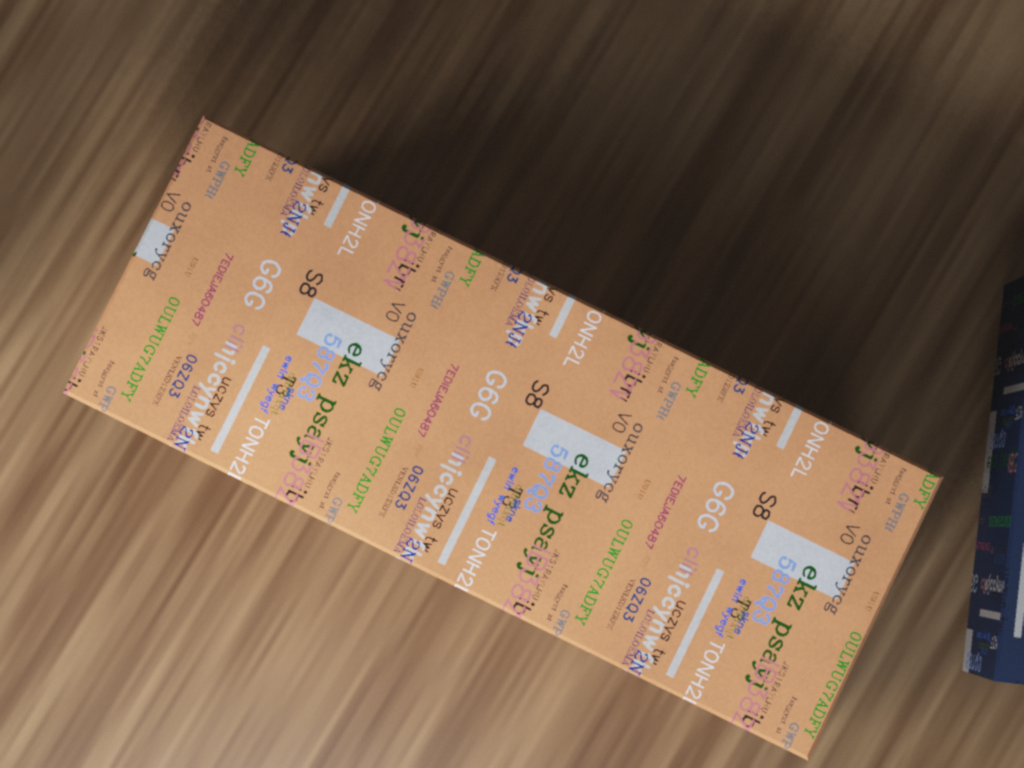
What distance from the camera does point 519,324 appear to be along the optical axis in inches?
16.86

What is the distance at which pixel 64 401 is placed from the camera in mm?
525

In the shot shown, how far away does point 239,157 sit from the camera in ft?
1.412

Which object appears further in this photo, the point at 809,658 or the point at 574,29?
the point at 574,29

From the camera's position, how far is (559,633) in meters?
0.424

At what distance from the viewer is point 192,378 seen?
427 mm

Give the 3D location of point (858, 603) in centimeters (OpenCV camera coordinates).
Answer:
(7.3, 4.6, 42.4)

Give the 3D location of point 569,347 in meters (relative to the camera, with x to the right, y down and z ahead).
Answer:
(0.012, -0.008, 0.428)

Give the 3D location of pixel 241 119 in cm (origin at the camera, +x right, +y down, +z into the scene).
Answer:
(-7.1, -6.9, 53.0)

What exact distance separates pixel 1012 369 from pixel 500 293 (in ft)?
0.493

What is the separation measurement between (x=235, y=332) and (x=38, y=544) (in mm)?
125

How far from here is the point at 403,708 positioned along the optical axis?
52.0 cm

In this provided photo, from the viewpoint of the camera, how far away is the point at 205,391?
0.427m

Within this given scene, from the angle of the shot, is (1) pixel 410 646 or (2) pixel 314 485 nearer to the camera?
(2) pixel 314 485

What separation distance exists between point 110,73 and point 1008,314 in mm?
241

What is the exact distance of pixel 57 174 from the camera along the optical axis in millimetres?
528

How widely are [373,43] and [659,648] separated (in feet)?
0.631

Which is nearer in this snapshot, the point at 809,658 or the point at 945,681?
the point at 809,658

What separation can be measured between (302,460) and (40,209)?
0.469 ft

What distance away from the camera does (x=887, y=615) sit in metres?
0.521

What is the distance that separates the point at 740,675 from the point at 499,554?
0.056 meters
